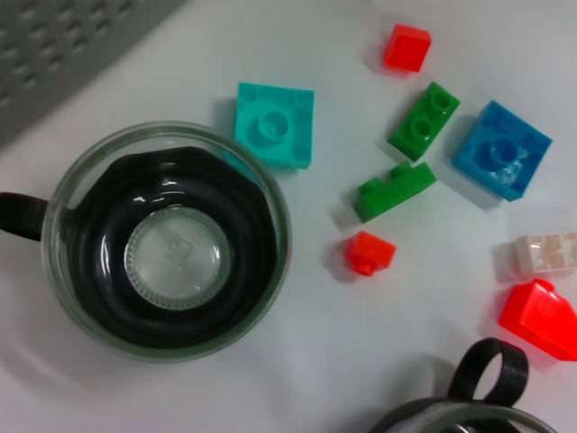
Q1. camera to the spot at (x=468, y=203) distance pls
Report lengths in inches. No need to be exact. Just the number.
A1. 9

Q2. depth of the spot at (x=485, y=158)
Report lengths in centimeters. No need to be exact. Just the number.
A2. 24

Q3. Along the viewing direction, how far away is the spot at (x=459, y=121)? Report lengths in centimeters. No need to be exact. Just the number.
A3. 25

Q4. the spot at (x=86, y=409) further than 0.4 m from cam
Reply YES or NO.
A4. NO

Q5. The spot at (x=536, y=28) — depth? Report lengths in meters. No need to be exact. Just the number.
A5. 0.26

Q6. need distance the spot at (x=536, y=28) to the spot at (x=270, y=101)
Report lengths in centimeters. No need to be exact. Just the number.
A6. 14

